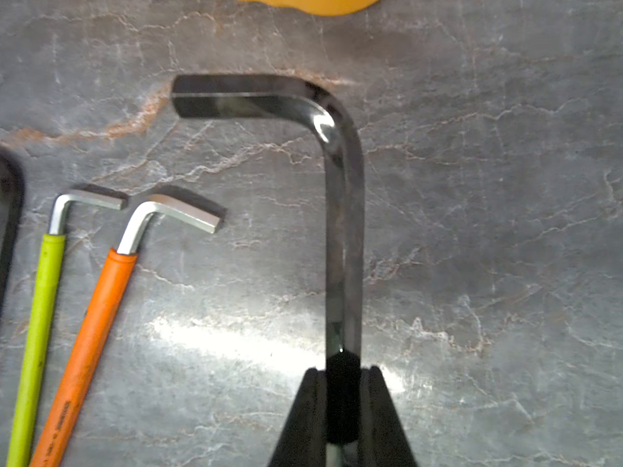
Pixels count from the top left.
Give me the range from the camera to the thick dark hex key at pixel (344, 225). about 85 millimetres
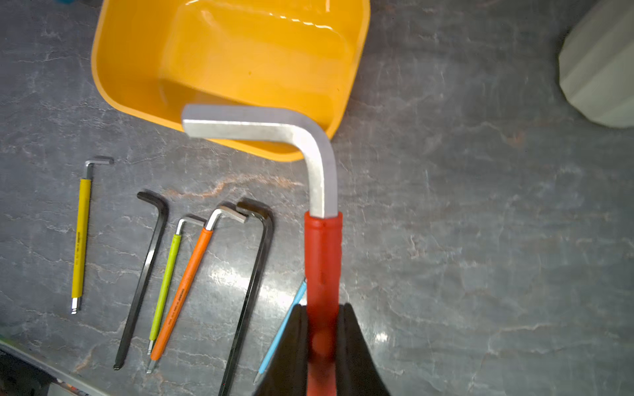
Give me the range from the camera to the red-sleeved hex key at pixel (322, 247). about 77 millimetres
